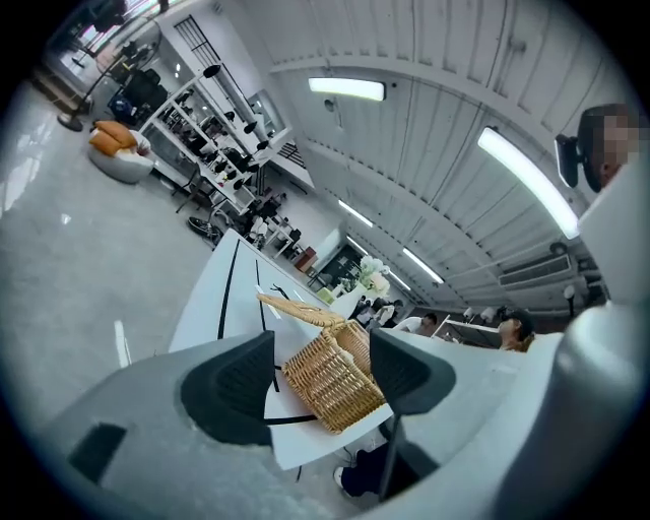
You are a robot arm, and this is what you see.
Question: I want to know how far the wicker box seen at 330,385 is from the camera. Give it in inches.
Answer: ~6.4 in.

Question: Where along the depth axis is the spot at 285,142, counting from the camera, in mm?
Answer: ~3258 mm.

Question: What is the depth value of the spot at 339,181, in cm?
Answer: ~418.0 cm.

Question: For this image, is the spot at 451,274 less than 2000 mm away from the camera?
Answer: No.

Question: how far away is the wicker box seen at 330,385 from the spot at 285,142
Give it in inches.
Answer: ~174.7 in.

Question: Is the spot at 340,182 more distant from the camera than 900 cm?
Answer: No.

